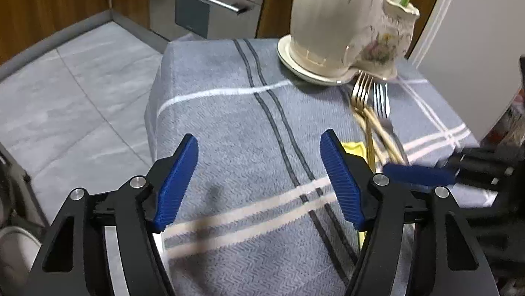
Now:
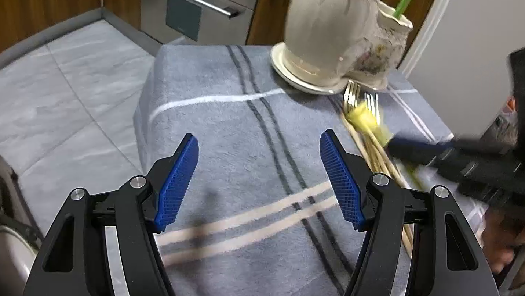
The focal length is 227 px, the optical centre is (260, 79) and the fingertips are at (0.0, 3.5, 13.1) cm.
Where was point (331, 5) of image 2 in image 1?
out of view
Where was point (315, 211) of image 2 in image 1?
[323, 204]
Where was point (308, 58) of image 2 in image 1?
[314, 48]
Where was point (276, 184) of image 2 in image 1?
[283, 176]
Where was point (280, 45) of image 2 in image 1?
[287, 37]
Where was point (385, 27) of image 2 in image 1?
[391, 15]
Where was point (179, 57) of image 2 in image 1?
[185, 52]
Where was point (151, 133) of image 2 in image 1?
[159, 127]
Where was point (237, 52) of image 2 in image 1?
[244, 45]
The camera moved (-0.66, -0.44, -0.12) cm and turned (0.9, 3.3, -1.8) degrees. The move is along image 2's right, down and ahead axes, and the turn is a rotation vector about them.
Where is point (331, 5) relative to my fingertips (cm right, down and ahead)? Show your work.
Match in image 1: out of view, so can't triangulate
Estimated depth ≈ 19.3 cm
Right of the camera ≈ 6.5 cm
Down from the camera ≈ -6.8 cm
Offset = (right, down, depth) - fingertips = (6.5, -6.8, 19.3) - (0.0, 3.5, 13.1) = (6.5, -10.3, 6.2) cm
Between the fingers? no
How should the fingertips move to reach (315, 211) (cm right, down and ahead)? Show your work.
Match in image 1: (323, 204)
Lens distortion: too large to triangulate
Estimated depth ≈ 15.2 cm
Right of the camera ≈ 4.3 cm
Down from the camera ≈ 10.3 cm
Offset = (right, down, depth) - fingertips = (4.3, 10.3, 15.2) - (0.0, 3.5, 13.1) = (4.3, 6.8, 2.1) cm
Between the fingers? no
